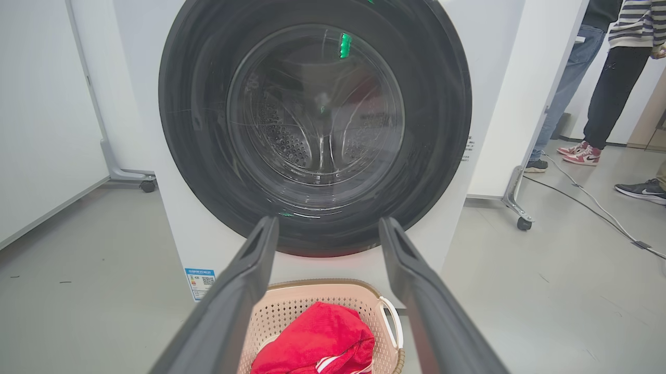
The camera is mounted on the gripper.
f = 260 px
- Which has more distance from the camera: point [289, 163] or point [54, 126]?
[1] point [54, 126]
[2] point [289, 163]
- [1]
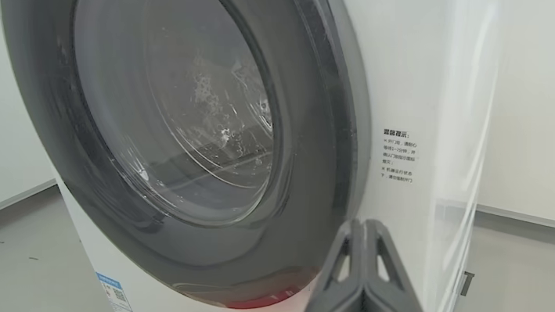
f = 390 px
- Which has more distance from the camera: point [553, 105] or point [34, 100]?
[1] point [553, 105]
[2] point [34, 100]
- [1]
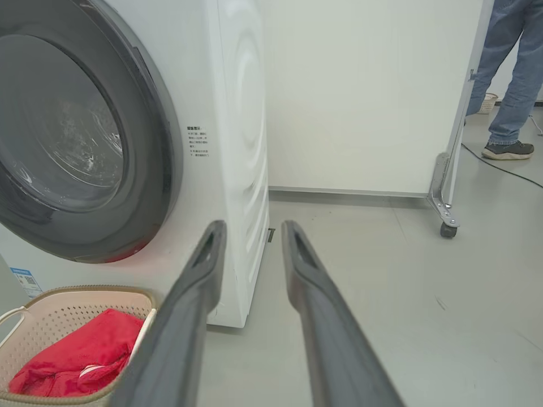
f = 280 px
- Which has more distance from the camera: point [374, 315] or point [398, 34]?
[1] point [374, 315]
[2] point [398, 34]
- [2]
